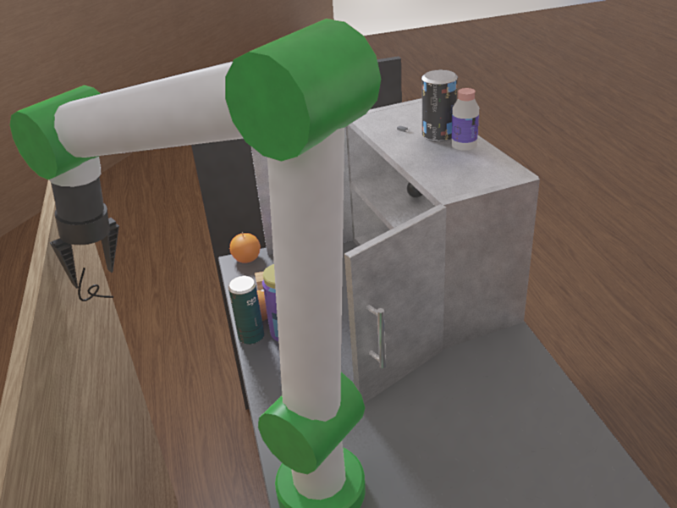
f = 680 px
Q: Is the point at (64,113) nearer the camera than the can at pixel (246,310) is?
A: yes
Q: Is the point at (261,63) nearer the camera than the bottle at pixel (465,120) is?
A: yes
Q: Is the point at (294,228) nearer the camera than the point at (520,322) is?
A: yes
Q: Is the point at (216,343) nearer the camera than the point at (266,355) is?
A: no
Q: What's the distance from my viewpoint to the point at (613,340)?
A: ~2.49 meters
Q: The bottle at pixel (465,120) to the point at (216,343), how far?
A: ~1.67 meters
